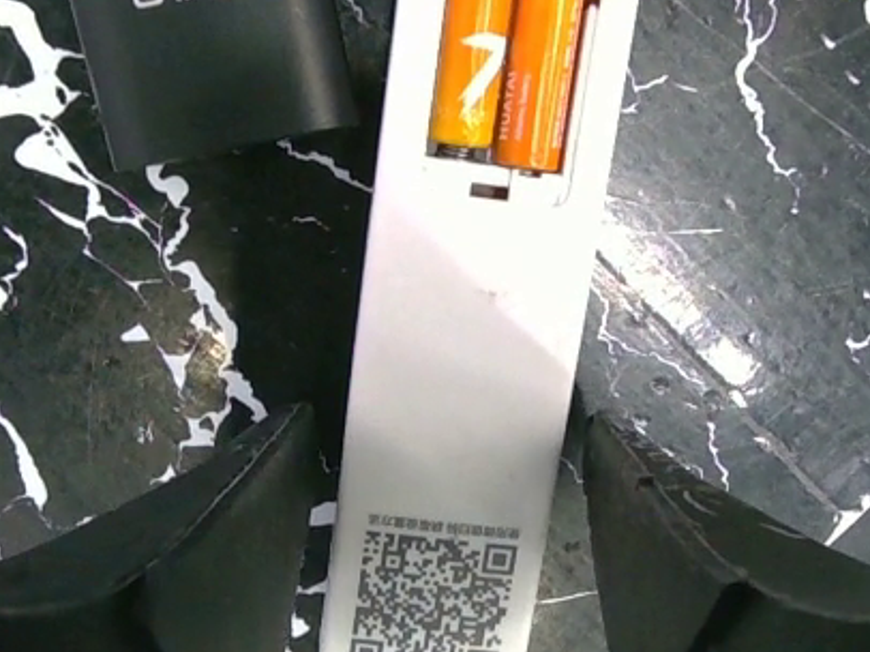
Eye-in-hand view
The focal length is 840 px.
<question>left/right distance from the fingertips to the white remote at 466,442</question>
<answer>0.3 cm right</answer>
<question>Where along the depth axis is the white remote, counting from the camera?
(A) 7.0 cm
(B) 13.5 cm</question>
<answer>(B)</answer>
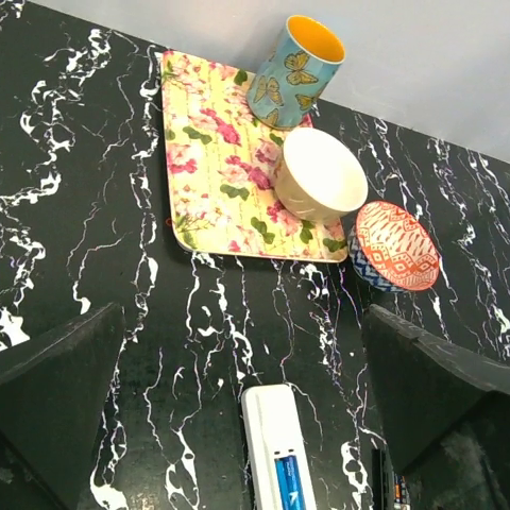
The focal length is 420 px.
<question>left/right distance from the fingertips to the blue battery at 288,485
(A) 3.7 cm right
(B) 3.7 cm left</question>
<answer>(A)</answer>
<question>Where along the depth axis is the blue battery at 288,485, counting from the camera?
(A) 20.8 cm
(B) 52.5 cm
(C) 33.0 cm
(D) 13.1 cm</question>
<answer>(C)</answer>
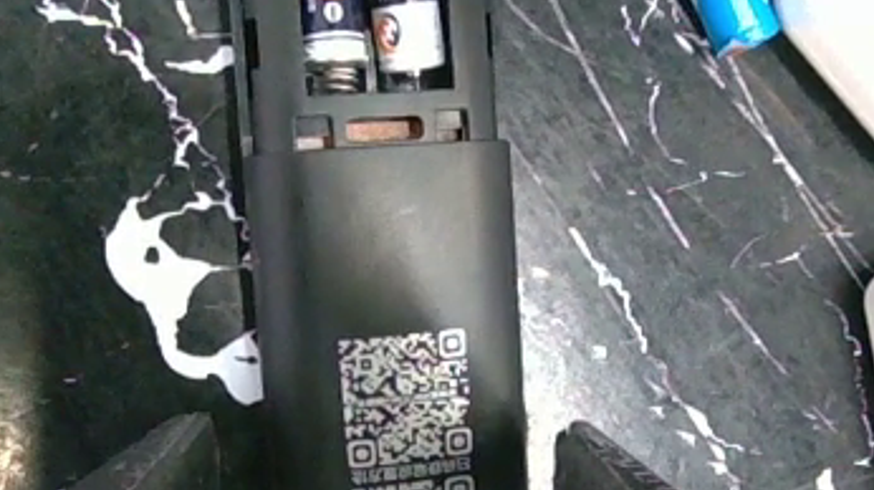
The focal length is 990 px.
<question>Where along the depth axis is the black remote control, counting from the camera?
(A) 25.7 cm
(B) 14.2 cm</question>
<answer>(B)</answer>
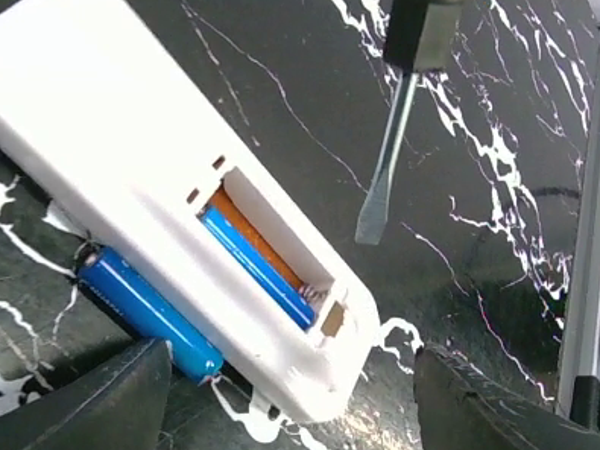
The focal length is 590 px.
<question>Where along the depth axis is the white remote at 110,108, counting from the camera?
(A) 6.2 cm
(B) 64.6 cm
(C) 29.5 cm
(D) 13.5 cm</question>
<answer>(D)</answer>
